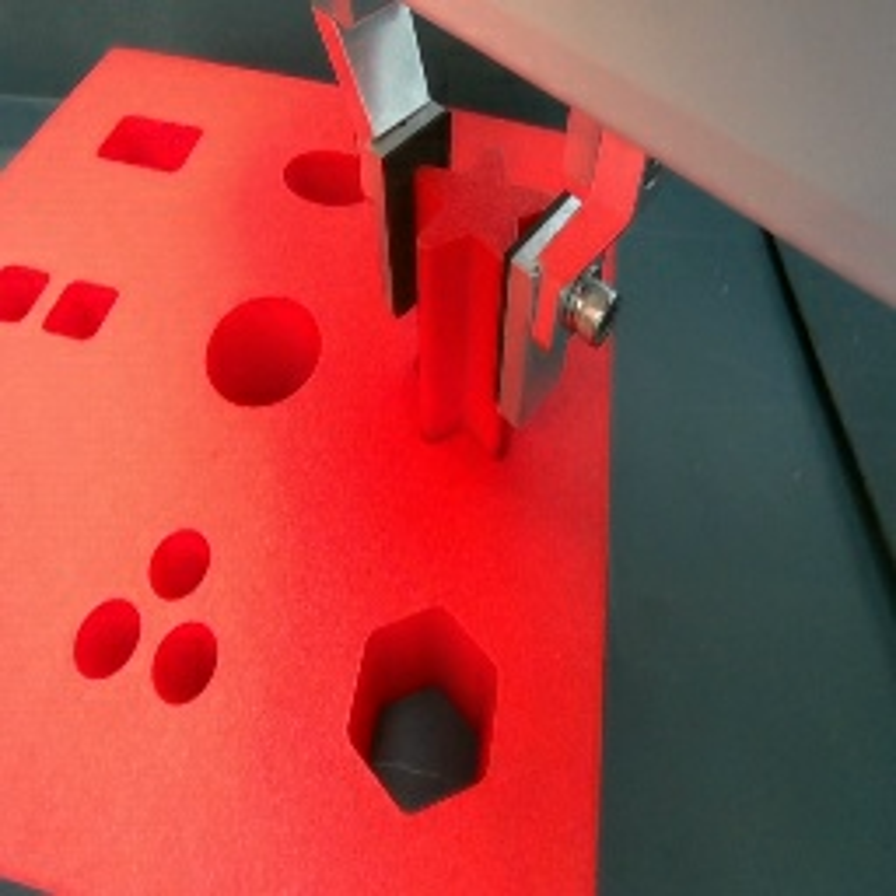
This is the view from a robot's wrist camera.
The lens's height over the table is 17.7cm.
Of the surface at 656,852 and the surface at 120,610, the surface at 120,610 is higher.
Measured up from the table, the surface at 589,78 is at 13.9cm.
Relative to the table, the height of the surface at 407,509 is 4.9cm.
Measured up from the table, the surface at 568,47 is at 14.1cm.
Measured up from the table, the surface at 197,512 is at 4.9cm.
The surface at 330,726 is 4.8cm above the table.
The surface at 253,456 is 5.0cm above the table.
